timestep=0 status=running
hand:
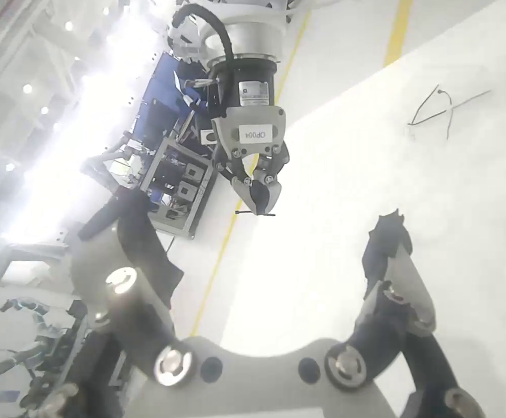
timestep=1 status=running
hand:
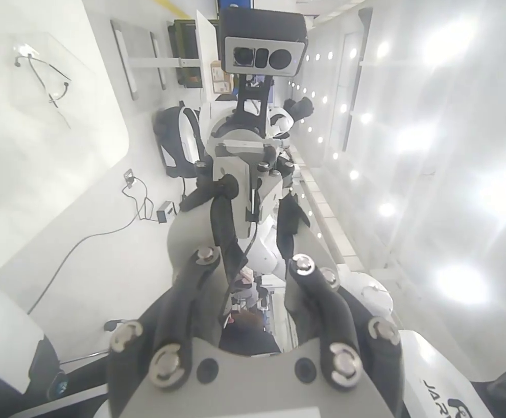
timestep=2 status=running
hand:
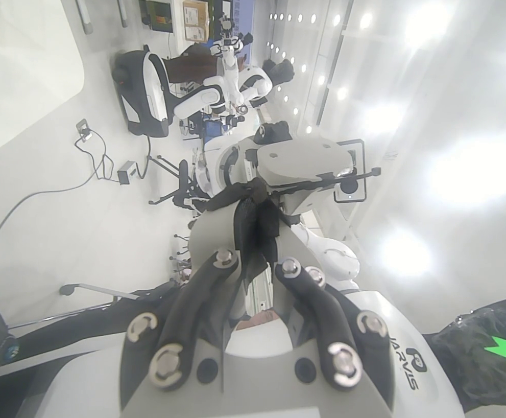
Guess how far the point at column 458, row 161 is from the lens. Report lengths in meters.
3.8 m
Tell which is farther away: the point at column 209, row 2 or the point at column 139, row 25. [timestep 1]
The point at column 209, row 2
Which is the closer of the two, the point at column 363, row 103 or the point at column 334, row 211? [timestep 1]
The point at column 363, row 103
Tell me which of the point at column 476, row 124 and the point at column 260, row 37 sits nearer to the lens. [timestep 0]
The point at column 260, row 37
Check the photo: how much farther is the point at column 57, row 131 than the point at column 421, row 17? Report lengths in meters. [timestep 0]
4.8 m
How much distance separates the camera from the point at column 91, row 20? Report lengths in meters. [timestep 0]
5.8 m
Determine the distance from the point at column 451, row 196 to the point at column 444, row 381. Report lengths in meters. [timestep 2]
4.8 m
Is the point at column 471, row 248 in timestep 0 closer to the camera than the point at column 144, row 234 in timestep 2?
Yes
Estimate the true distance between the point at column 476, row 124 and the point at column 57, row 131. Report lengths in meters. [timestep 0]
8.2 m
